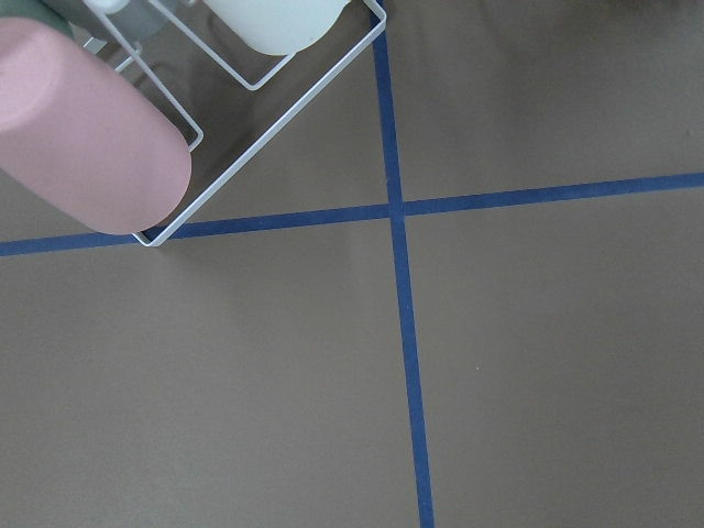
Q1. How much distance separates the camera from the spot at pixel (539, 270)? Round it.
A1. 35 centimeters

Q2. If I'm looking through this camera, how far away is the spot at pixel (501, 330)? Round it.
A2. 35 centimeters

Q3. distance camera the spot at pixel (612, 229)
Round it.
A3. 35 centimeters

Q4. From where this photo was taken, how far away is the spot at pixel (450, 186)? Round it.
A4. 35 centimeters

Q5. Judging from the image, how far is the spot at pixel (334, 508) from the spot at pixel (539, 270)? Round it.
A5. 22 centimeters

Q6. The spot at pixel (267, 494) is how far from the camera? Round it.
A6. 36 centimeters

